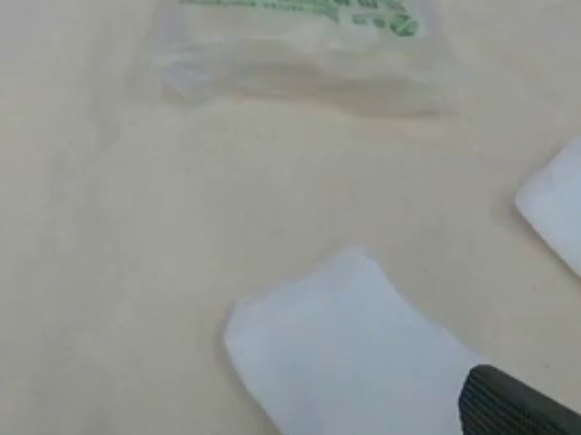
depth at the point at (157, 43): 28 cm
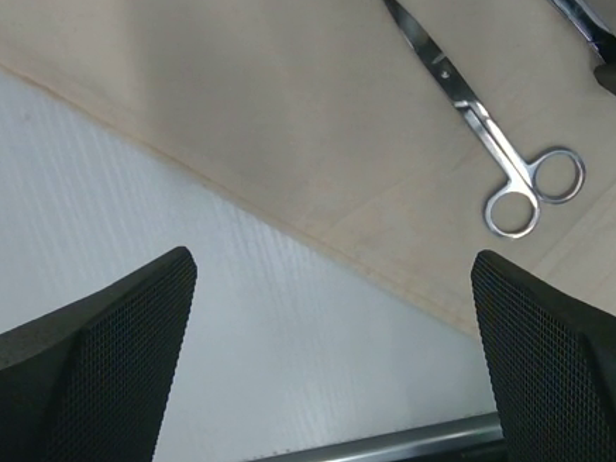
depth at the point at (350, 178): 25 cm
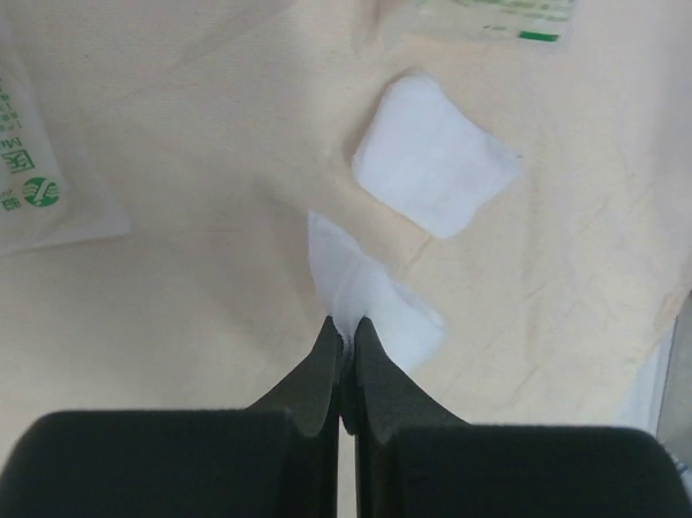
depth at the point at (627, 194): 27 cm
